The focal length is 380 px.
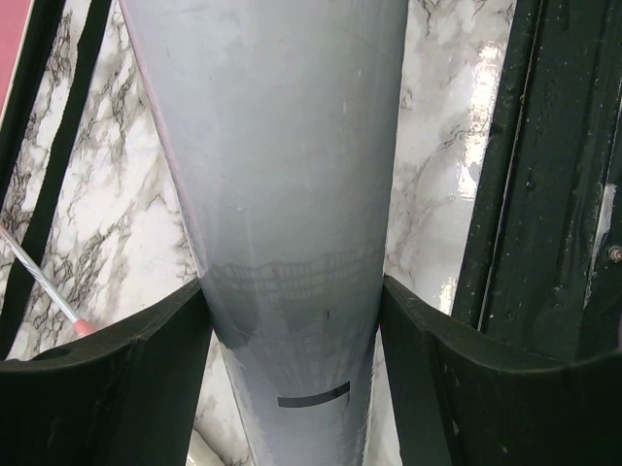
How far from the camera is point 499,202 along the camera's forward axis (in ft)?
0.935

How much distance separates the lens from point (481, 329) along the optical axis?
0.282 m

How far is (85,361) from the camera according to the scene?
6.8 centimetres

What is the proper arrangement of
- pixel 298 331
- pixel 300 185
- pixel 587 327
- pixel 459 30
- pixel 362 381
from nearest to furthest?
1. pixel 300 185
2. pixel 298 331
3. pixel 362 381
4. pixel 587 327
5. pixel 459 30

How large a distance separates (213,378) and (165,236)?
12.2 cm

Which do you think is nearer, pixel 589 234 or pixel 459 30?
pixel 589 234

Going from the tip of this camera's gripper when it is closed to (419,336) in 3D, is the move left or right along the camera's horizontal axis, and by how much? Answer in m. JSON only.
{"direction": "right", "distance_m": 0.032}

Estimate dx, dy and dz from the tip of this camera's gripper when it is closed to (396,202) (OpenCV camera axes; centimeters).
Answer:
(7.0, -4.6, 14.4)

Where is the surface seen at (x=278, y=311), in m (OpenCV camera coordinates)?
(-0.010, 0.020, 0.104)

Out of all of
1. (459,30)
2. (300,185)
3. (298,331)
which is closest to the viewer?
(300,185)

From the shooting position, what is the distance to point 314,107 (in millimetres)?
76

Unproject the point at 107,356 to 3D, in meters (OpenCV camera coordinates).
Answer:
(-0.040, 0.023, 0.073)

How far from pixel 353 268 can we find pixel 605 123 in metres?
0.281

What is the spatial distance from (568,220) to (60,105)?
1.411 ft

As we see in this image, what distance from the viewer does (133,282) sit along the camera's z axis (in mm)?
318

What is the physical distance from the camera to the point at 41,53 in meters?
0.338

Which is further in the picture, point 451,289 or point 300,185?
point 451,289

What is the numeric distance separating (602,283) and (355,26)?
0.286 meters

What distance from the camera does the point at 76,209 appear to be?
1.078ft

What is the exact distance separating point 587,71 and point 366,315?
28.7cm

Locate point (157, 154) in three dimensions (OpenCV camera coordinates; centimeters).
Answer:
(-13.2, -7.0, 32.2)

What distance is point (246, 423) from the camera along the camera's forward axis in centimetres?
15.1

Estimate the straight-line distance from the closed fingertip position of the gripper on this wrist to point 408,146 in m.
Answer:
0.188

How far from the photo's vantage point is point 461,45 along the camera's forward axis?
0.292 m

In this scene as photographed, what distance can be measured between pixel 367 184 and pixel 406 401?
60 mm

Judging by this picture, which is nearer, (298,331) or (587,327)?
(298,331)

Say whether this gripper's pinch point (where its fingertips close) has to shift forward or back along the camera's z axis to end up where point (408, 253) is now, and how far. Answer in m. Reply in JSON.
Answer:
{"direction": "forward", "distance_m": 0.140}
